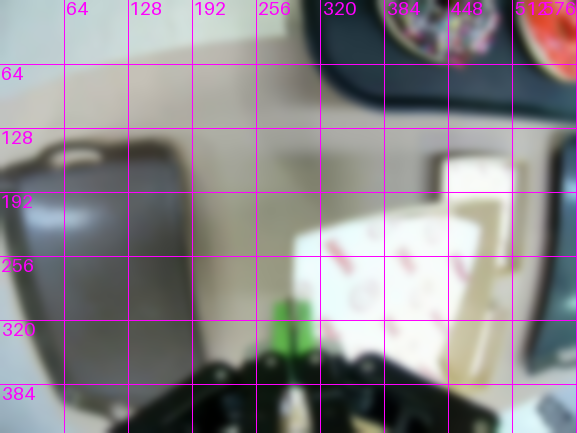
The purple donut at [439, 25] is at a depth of 25.5 centimetres.
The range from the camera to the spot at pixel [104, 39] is 31.0 centimetres.
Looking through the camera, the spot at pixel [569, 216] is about 35.5 centimetres away.
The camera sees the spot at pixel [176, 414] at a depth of 8.0 centimetres.
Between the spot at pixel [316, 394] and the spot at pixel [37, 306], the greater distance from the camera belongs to the spot at pixel [37, 306].
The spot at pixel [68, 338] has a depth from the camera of 38.2 centimetres.
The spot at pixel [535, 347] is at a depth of 39.6 centimetres.
